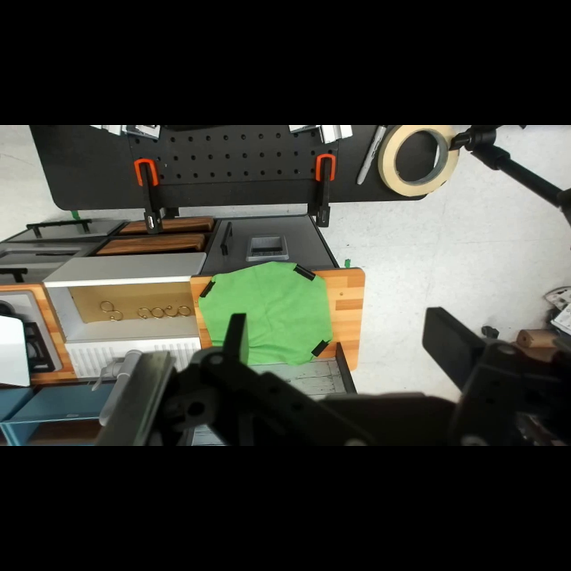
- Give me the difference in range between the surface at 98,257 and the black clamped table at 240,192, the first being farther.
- 32.7cm
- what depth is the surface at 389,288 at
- 137.7cm
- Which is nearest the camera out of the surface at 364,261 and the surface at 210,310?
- the surface at 210,310
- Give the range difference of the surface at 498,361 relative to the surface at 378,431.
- 2.7cm
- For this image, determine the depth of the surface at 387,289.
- 137.9cm
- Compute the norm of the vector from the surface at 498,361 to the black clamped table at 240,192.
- 45.3cm
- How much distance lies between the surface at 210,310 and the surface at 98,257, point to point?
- 33.7cm
